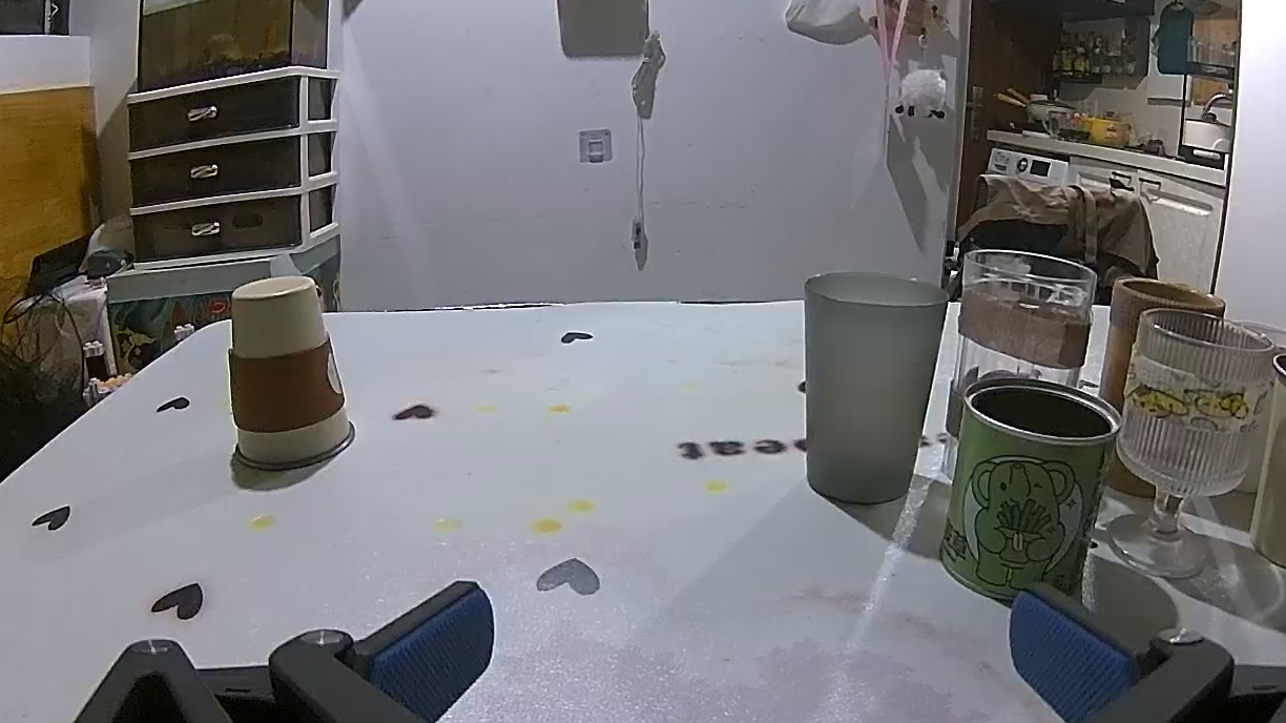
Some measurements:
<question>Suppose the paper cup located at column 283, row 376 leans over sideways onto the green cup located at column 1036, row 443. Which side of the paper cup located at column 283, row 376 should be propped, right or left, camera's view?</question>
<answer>Right</answer>
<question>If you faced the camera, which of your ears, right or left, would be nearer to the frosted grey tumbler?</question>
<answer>Left</answer>
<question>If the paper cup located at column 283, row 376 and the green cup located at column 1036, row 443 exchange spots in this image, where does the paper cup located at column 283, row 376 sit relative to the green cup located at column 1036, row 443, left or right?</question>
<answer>Right</answer>
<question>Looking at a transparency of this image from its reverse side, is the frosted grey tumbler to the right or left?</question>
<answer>Left</answer>
